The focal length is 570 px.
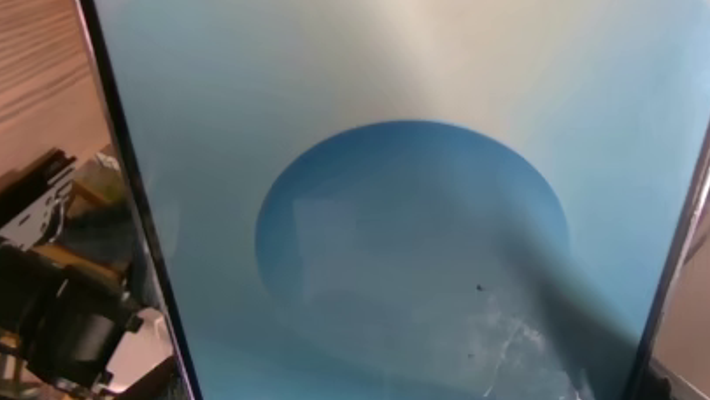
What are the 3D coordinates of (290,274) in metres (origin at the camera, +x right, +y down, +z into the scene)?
(-0.009, 0.010, 0.079)

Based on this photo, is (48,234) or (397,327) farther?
(48,234)

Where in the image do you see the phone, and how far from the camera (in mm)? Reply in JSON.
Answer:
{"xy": [412, 179], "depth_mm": 69}

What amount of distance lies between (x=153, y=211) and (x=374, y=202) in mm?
28

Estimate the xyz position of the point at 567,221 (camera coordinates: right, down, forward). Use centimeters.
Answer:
(2.7, 0.3, 6.9)

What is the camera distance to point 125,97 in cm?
6.7

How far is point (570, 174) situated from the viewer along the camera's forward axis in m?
0.066

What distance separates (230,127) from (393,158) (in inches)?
0.76

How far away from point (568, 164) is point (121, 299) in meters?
0.483

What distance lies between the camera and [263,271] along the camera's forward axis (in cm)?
7.9

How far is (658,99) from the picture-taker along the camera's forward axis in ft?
0.197

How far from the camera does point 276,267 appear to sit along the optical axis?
0.078 meters

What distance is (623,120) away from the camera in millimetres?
62

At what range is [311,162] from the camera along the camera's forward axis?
0.069 meters

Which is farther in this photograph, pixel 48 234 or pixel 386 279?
pixel 48 234

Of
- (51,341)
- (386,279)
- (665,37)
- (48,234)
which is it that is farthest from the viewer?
(48,234)

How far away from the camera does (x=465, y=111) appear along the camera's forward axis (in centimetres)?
6.3
